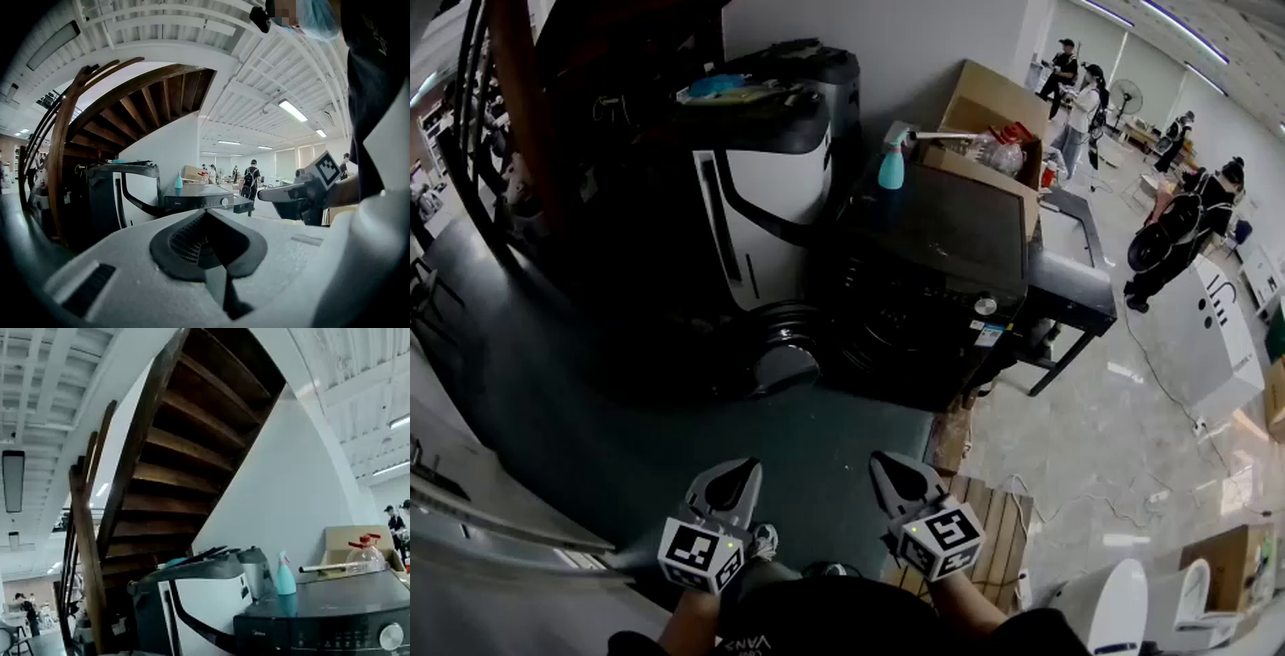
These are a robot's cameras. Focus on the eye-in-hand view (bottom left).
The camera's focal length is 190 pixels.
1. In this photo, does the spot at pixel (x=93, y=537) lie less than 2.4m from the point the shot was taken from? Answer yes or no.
yes
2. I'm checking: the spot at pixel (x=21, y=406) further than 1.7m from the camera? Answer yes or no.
no
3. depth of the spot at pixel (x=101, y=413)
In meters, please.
The spot at pixel (x=101, y=413) is at a depth of 1.44m.
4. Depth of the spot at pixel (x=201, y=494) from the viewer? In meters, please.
The scene depth at the spot at pixel (x=201, y=494) is 2.17m.
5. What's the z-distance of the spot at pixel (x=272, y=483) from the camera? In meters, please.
The spot at pixel (x=272, y=483) has a depth from the camera of 2.05m.
